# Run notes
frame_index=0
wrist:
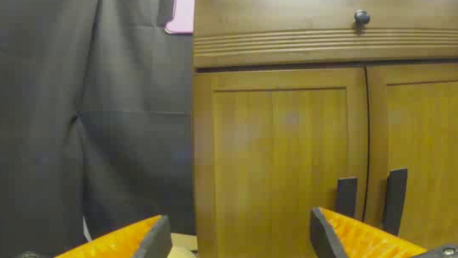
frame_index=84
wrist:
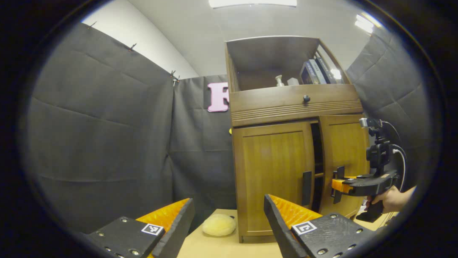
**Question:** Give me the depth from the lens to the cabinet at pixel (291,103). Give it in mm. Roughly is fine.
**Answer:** 434

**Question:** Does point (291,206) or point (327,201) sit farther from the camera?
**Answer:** point (327,201)

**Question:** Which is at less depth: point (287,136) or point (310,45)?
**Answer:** point (287,136)

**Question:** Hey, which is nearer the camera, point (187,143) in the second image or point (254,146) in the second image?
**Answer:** point (254,146) in the second image

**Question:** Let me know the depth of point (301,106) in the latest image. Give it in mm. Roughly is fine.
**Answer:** 414

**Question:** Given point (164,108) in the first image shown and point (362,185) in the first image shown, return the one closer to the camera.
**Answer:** point (362,185) in the first image shown

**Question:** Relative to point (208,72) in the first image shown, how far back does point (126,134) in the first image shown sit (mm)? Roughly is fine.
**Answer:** 526

